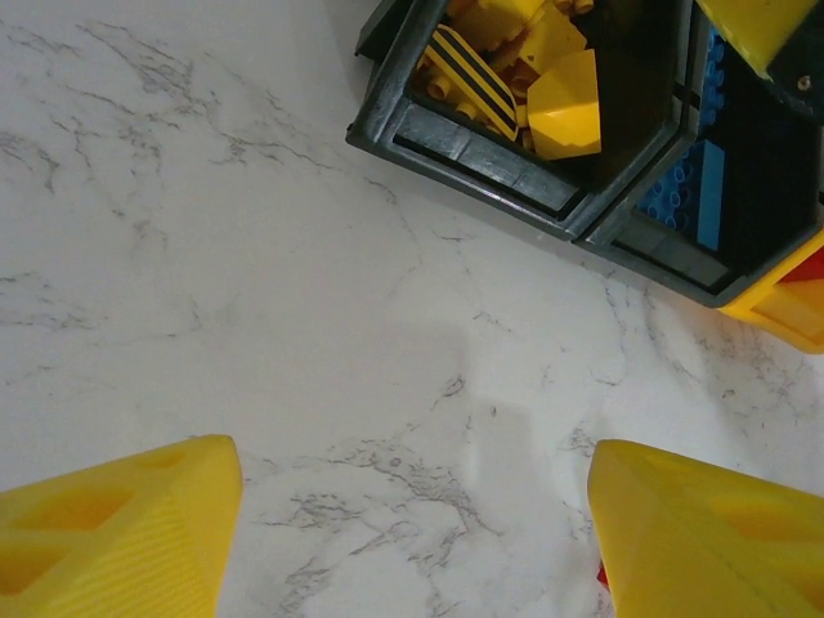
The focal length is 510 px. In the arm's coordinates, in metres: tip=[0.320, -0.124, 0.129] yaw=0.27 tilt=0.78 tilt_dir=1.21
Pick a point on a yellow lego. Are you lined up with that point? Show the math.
Yellow lego: at (561, 102)
Spot straight below the gripper: (264, 405)
Gap right in the picture ≈ 0.106 m
Gap up in the picture ≈ 0.128 m
Picture right, in the arm's axes = (cos(yaw), sin(yaw)) = (cos(0.27), sin(0.27)) = (0.964, 0.267)
Picture up, in the arm's axes = (-sin(yaw), cos(yaw)) = (-0.267, 0.964)
Move = gap right × picture right + gap up × picture up = 0.106 × (0.964, 0.267) + 0.128 × (-0.267, 0.964) = (0.068, 0.152) m
Goal = tip + move = (0.320, -0.124) + (0.068, 0.152) = (0.388, 0.028) m
Distance to move = √(0.068² + 0.152²) = 0.167 m
Lined up (within 0.02 m)? 0.167 ≥ 0.02, so no
